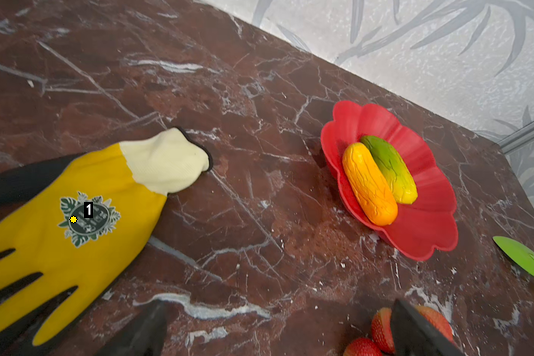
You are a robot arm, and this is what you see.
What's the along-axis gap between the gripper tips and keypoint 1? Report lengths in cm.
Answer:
10.9 centimeters
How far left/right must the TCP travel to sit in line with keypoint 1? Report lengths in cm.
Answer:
Left 16.4 centimeters
